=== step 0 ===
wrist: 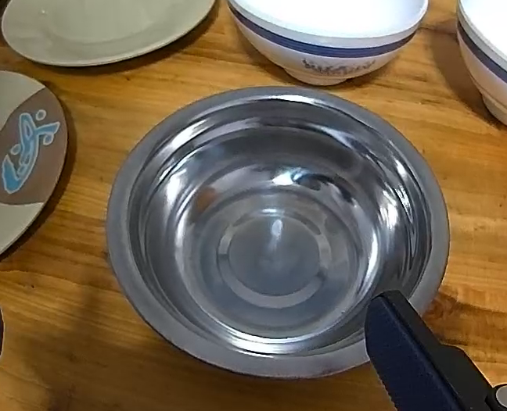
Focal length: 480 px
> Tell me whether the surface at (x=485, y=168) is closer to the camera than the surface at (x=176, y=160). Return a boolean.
false
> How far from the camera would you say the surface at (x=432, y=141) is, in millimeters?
It's roughly 252 millimetres from the lens.
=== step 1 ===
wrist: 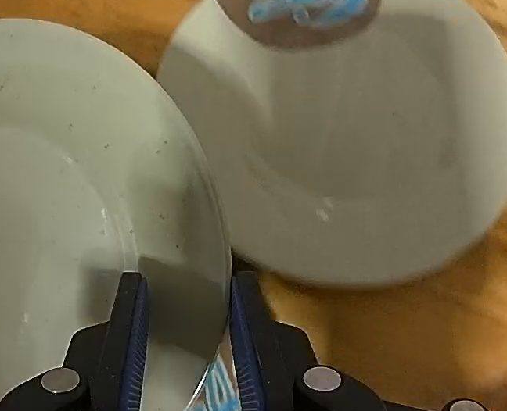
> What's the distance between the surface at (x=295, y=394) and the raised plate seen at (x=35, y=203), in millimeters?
I'd say 97 millimetres.
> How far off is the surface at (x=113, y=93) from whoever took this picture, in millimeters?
That's 126 millimetres.
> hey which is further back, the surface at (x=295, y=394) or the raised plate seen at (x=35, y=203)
It's the raised plate seen at (x=35, y=203).
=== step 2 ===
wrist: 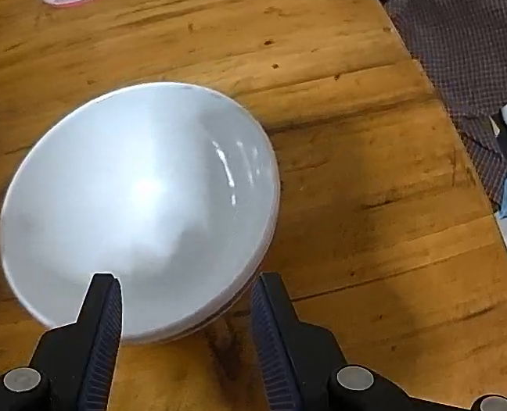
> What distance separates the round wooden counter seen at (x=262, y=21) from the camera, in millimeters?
About 304 millimetres.
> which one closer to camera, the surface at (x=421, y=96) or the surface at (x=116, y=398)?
It's the surface at (x=116, y=398).
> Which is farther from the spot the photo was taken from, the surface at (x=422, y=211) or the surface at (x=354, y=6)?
The surface at (x=354, y=6) is deeper.
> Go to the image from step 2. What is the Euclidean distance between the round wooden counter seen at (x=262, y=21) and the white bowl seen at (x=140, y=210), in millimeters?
They're about 166 millimetres apart.
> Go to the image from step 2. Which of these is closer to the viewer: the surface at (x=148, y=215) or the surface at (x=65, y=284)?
Pretty sure it's the surface at (x=65, y=284).
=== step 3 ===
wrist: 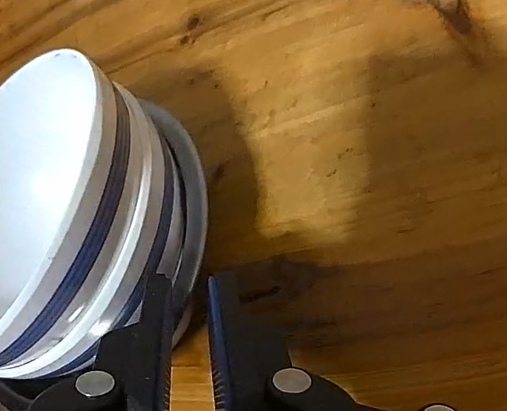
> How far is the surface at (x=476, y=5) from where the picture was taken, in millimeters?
Roughly 166 millimetres from the viewpoint.
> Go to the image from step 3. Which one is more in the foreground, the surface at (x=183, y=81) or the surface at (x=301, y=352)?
The surface at (x=301, y=352) is nearer.
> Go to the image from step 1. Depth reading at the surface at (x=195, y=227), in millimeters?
Depth: 123 millimetres.
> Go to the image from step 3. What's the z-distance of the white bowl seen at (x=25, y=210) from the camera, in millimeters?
Roughly 171 millimetres.
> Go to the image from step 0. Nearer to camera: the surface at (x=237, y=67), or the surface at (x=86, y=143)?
Should be the surface at (x=86, y=143).
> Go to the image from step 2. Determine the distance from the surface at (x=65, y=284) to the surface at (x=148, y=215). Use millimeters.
About 51 millimetres apart.
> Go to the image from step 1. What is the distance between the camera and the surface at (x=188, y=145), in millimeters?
123 millimetres from the camera.
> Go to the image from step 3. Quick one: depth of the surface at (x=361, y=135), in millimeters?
Depth: 172 millimetres.
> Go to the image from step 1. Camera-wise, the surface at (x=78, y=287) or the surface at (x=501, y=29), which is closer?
Looks like the surface at (x=78, y=287).
